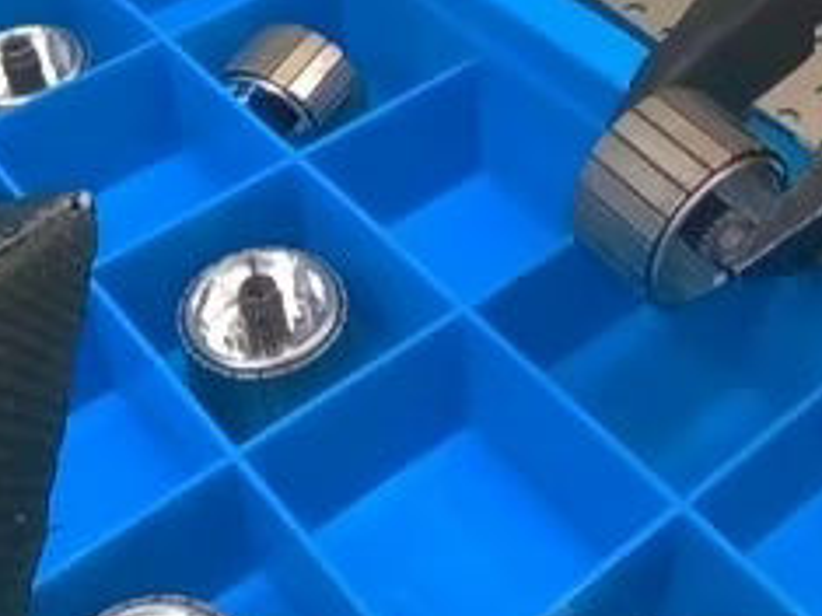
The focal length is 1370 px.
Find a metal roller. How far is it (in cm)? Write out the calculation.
Location: (673, 187)
Endpoints: (616, 267), (734, 120)
Apparent span = √((734 - 616)² + (267 - 120)²) = 189 px
Physical span ≈ 3.4 cm
Distance = focal length · physical span / apparent span = 1370 · 3.4 / 189 = 24.6 cm
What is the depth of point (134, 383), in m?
0.27
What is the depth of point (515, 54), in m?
0.30
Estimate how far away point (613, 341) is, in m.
0.28
